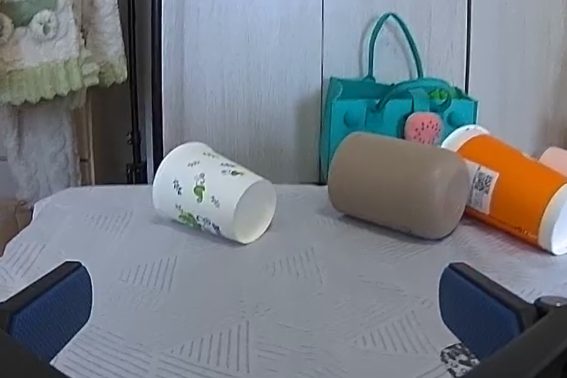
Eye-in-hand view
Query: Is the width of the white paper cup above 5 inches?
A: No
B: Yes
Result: A
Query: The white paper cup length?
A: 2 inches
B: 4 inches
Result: B
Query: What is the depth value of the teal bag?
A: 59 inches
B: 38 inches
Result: B
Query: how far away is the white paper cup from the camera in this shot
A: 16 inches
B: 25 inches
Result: A
